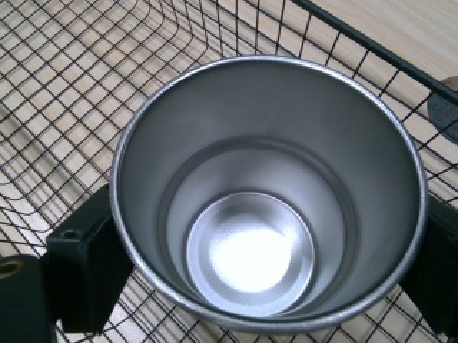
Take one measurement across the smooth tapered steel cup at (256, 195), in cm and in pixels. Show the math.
Real span: about 7.0 cm
Endpoints: (110, 195), (425, 195)
Span in the image = 425 - 110 = 315 px
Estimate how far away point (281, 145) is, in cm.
10.0
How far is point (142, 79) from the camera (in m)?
0.197
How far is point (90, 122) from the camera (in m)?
0.189
